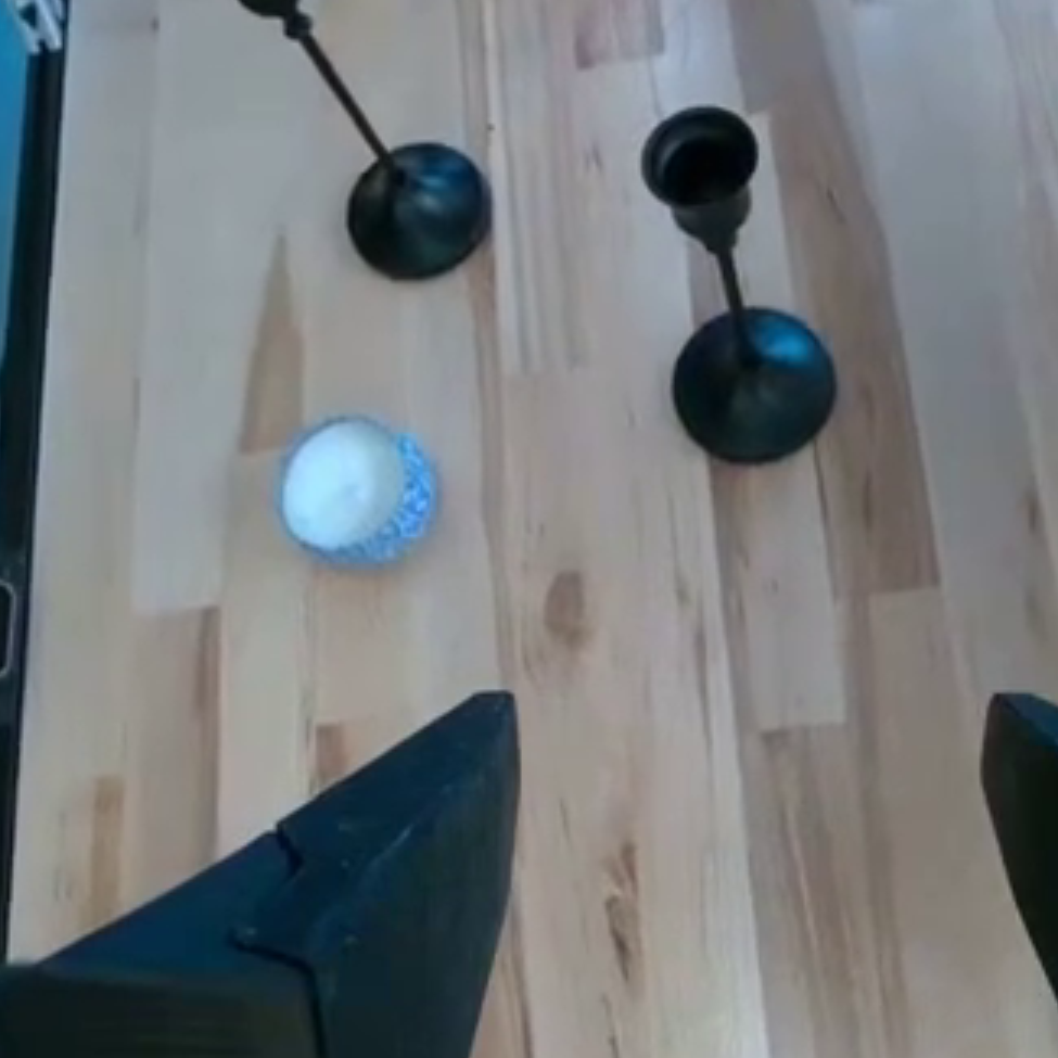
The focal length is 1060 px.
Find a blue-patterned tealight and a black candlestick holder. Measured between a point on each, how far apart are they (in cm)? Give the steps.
Blue-patterned tealight: pixel (359, 470), depth: about 44.0 cm
Black candlestick holder: pixel (756, 382), depth: about 43.4 cm
Difference in the image plane: about 16.9 cm
Depth difference = 44.0 - 43.4 = 0.6 cm
Distance = sqrt(difference in the image plane^2 + depth difference^2) = sqrt(16.9^2 + 0.6^2) = 16.9 cm
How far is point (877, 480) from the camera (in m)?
0.44
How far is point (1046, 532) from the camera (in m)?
0.42
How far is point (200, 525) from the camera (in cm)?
47.7
